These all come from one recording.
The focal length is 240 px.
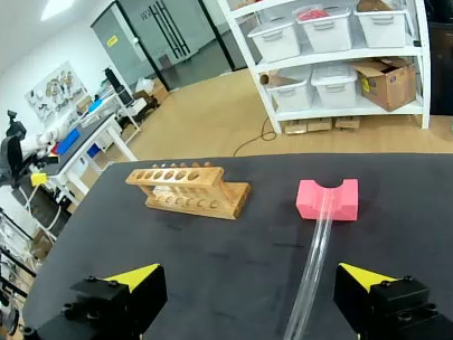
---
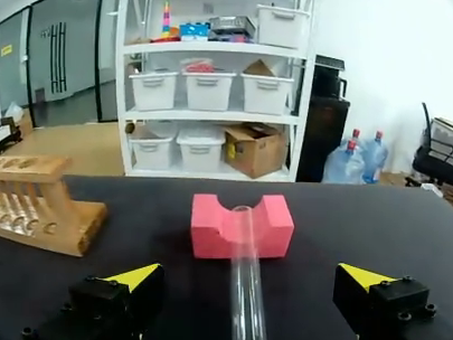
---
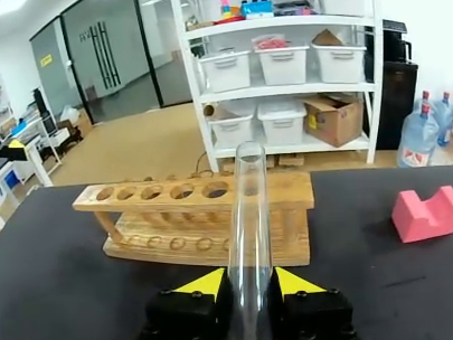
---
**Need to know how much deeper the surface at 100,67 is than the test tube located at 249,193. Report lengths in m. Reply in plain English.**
3.03 m behind.

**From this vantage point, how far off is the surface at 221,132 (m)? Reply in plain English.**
It's roughly 1.57 m from the lens.

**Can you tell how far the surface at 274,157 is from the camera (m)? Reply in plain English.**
It's about 1.67 m away.

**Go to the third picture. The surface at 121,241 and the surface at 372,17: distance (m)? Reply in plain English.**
My estimate is 1.48 m.

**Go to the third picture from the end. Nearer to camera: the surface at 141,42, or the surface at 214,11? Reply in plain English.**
the surface at 214,11

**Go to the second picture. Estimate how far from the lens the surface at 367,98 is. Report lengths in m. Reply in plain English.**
Depth: 1.75 m.

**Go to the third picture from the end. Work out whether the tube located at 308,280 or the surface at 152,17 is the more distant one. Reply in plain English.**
The more distant is the surface at 152,17.

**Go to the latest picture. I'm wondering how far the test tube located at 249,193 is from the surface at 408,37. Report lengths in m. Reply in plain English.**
approx 2.11 m

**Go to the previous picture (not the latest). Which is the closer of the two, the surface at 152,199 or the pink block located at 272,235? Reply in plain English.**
It looks like the pink block located at 272,235 is nearer.

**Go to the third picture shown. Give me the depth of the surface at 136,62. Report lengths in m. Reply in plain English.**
Around 3.09 m.

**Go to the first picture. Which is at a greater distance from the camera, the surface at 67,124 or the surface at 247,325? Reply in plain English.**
That would be the surface at 67,124.

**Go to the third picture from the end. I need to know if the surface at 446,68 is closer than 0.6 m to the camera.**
nope

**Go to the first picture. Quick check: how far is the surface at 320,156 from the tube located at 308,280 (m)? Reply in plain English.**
Close to 0.23 m.

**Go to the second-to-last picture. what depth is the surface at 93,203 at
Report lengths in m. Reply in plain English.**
Depth: 0.23 m.

